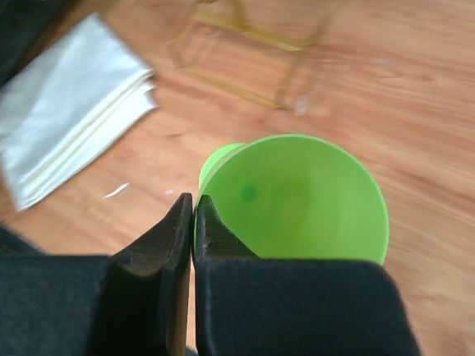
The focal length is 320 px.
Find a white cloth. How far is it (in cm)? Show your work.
Pixel: (61, 112)
Edge pixels: (0, 164), (131, 52)
Size in the image = sqrt((131 - 0)^2 + (164 - 52)^2) = 172 px
Physical size ≈ 23.5 cm
Depth = focal length * physical size / size in the image = 320 * 23.5 / 172 = 43.7 cm
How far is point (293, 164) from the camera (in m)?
0.169
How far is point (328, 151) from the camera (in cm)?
15.5
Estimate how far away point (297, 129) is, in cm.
36.5
